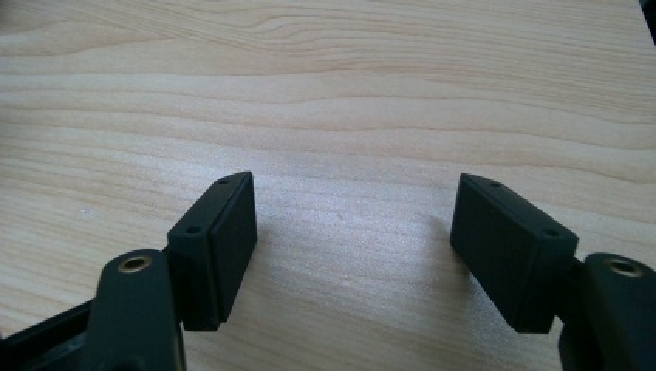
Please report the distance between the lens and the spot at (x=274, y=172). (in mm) Roughly 119 millimetres from the viewpoint.
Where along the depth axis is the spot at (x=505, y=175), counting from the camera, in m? The spot at (x=505, y=175) sits about 0.120 metres away.
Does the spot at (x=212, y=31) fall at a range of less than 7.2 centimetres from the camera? no
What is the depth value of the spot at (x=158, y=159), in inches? The camera is 4.8 inches from the spot at (x=158, y=159).
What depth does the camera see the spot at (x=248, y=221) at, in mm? Roughly 86 millimetres.
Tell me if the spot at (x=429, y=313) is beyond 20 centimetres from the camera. no
